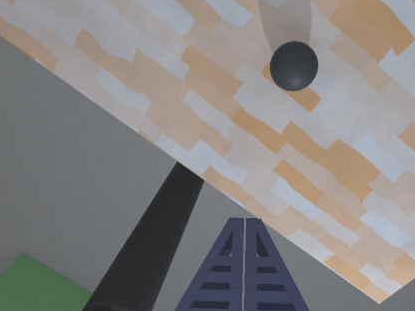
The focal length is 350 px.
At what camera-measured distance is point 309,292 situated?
1.53 meters

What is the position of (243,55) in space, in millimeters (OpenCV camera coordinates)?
(36, -95, 332)

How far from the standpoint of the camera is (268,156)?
36.6 cm

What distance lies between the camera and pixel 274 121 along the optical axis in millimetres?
351

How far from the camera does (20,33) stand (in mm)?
364

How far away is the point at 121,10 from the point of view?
0.34 metres

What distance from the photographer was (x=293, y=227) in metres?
0.39

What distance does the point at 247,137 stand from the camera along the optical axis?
36.2cm

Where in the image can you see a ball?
[294,66]

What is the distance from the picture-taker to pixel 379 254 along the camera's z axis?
0.39 meters
